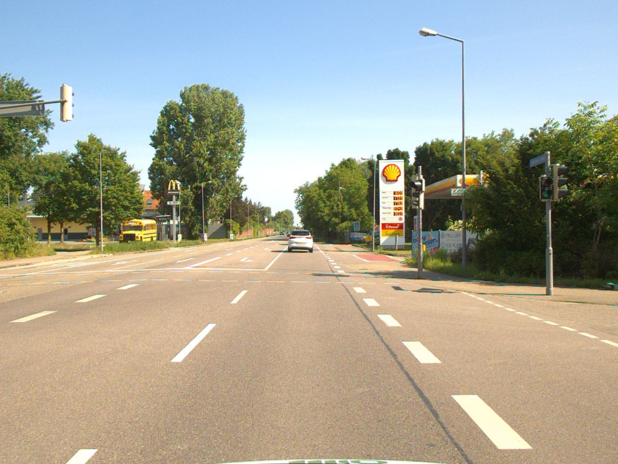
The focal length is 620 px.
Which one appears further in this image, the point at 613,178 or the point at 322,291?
the point at 613,178

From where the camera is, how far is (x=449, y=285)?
1851 cm

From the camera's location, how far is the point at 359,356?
762 cm

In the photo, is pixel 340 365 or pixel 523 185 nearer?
pixel 340 365

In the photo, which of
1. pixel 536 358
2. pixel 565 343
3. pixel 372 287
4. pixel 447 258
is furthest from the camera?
pixel 447 258

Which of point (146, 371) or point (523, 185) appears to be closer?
point (146, 371)

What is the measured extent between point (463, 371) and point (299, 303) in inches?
267

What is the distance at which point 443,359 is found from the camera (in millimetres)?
7471

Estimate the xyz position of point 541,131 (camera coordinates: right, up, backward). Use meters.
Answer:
(8.12, 3.34, -21.85)

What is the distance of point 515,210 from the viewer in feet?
68.8

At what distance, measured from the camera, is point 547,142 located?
821 inches

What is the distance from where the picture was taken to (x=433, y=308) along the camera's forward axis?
12.7 meters

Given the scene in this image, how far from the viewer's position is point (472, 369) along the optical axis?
22.9ft

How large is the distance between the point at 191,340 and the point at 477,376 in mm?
4003

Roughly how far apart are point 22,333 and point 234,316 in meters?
3.62

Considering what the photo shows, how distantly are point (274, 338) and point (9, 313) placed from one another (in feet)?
19.3

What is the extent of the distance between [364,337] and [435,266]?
17.0m

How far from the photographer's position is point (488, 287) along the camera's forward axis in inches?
715

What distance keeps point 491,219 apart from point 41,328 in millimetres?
17077

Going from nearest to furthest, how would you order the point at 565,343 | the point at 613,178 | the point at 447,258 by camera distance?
the point at 565,343 → the point at 613,178 → the point at 447,258

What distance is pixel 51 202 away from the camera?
63.0 meters

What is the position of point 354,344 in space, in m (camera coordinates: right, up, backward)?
(0.62, -1.46, -8.49)

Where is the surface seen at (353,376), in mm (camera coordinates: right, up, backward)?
(480, -1466, -6664)
